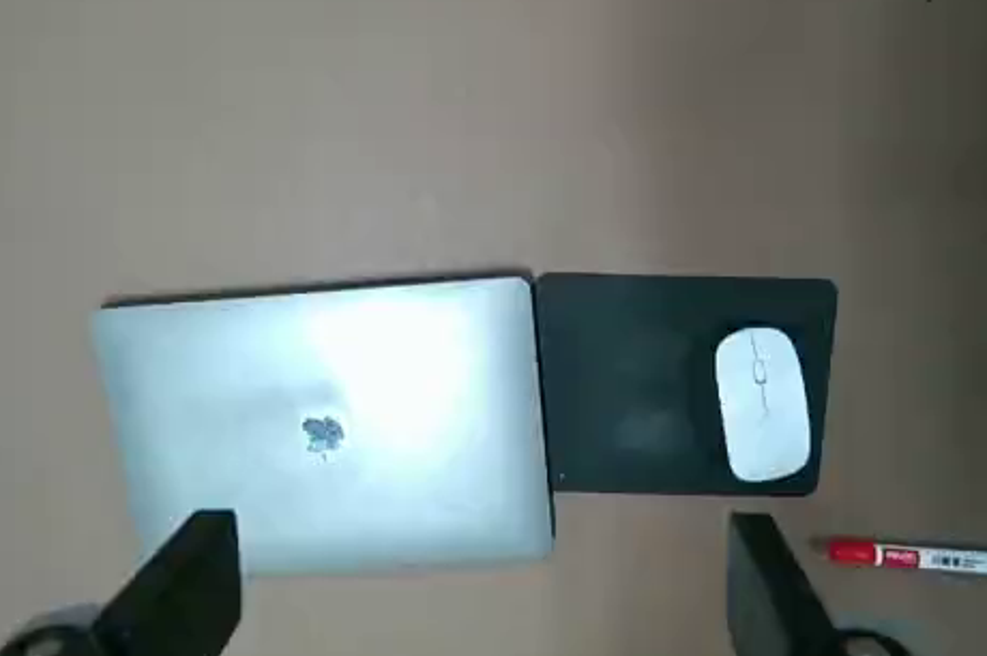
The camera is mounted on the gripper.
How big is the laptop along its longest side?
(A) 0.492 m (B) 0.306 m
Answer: B
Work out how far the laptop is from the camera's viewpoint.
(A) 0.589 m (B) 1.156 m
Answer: A
